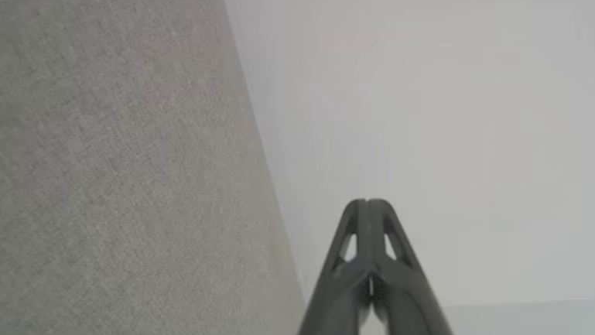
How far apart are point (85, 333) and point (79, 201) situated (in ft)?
0.18

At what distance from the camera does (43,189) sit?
0.16 m

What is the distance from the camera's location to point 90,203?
0.18 m

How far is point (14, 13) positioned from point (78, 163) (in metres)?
0.06

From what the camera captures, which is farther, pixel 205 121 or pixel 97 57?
pixel 205 121

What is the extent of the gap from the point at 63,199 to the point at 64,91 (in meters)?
0.04

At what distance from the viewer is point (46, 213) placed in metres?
0.16

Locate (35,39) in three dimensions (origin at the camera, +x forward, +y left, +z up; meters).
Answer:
(0.164, 0.102, 0.051)

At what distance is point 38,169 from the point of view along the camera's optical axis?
6.40 inches

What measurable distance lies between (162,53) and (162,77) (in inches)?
0.58

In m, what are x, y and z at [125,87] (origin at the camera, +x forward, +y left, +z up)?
(0.207, 0.086, 0.041)

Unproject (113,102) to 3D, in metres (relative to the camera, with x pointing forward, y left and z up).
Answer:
(0.199, 0.088, 0.032)

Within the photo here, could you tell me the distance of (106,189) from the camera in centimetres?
18.9

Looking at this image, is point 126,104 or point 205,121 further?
point 205,121

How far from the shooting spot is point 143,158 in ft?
0.70

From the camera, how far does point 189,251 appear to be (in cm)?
23.7

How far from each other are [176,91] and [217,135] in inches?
1.98

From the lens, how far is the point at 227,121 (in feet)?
1.02

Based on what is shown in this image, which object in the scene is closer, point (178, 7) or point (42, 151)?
point (42, 151)

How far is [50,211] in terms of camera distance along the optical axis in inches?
6.51

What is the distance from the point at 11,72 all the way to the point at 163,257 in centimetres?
10.9
